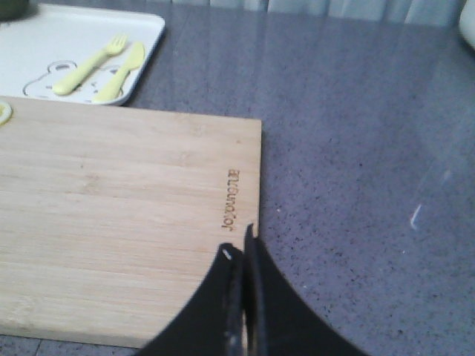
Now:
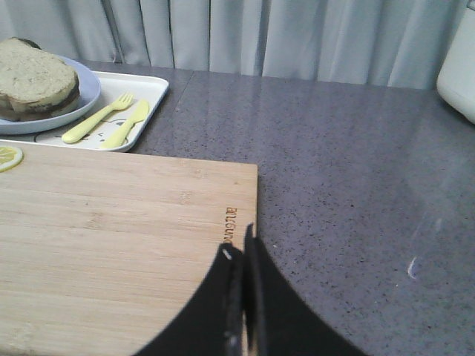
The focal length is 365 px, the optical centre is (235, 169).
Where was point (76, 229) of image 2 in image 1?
[71, 195]
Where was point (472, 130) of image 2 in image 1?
out of view
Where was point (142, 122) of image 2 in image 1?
[137, 69]
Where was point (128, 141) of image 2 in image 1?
[123, 92]
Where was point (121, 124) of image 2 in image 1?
[115, 72]
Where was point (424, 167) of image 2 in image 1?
[439, 120]
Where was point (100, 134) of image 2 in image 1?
[93, 84]
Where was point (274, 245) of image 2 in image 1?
[278, 209]
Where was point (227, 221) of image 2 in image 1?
[229, 185]
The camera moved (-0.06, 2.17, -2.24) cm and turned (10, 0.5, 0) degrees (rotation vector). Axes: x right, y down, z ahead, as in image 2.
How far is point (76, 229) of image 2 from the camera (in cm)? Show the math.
Match in image 1: (71, 195)
Lens distortion: small
Corrected for the turn = (71, 195) rotated by (-10, -0.5, 0) degrees = (62, 261)
Parallax in y = 261 − 229 = 32 px
Pixels from centre = 261 − 169 = 92 px
Depth = (focal length × move down − pixels from centre × move ahead) ÷ parallax = (365 × 2.17 − 92 × (-2.24)) ÷ 32 = (792.05 − (-206.08)) ÷ 32 = 998.13 ÷ 32 = 31.2 cm
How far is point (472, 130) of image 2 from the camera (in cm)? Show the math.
Match in image 1: out of view, so can't triangulate
Estimated depth ≈ 58.6 cm
